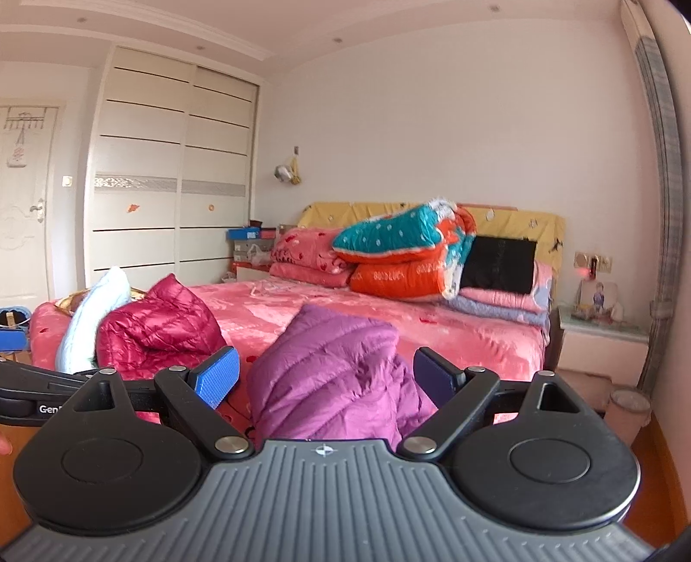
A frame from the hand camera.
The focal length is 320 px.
What's the front-to-back distance from the nightstand at (600, 342) to the surface at (540, 220), relative to the camera? Use metres. Return JSON.
Answer: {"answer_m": 0.42}
At what distance from the camera does the surface at (428, 147) appear? Use metres. Return JSON.
Answer: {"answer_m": 1.79}
which one is more distant the surface at (371, 196) or the surface at (521, 269)
Return JSON.
Answer: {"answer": "surface at (371, 196)"}
Taking depth into account, what's the distance between the surface at (372, 92) and the nightstand at (600, 342)? Use metres. Return JSON.
Answer: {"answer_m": 2.04}
Not the pixel distance, the real one: how far is the surface at (540, 220) from the surface at (540, 151)? Use metres. Return JSON.
Answer: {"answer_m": 0.39}
how much further back is the surface at (454, 97) compared to the surface at (540, 151)
Use metres. Return JSON.
Answer: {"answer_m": 0.23}
From the camera, how far is the surface at (372, 92)? Use metres. Return JSON.
Answer: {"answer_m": 1.95}
Give an estimate of the distance between the surface at (454, 97) and the surface at (521, 269). Use metres. Return JSON.
Answer: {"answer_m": 1.14}
